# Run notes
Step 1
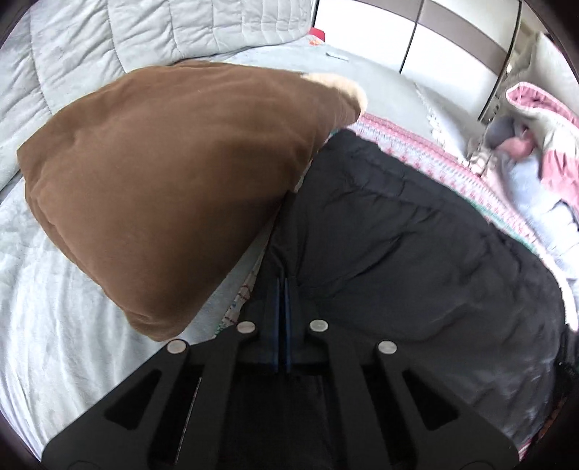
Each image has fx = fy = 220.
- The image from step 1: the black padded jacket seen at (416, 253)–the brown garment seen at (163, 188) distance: 20.0 cm
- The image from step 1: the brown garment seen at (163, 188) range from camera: 12.6 cm
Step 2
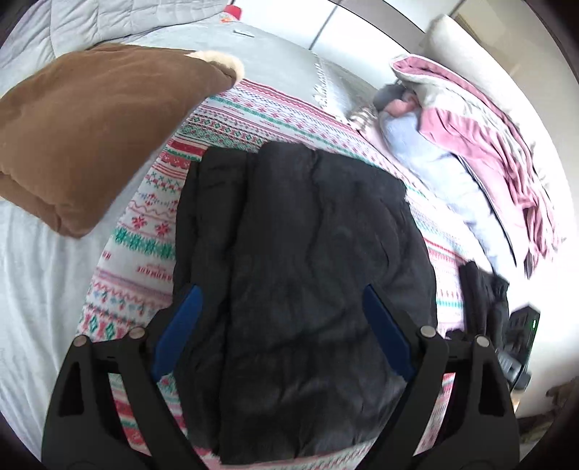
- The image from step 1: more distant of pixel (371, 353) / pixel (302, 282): pixel (302, 282)
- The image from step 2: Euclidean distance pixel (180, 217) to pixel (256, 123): 27.5 cm
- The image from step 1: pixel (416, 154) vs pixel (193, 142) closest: pixel (193, 142)
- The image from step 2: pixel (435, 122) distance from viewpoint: 40.0 cm
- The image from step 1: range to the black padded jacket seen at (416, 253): 16.6 cm
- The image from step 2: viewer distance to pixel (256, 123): 38.9 cm
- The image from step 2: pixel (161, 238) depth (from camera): 21.7 cm
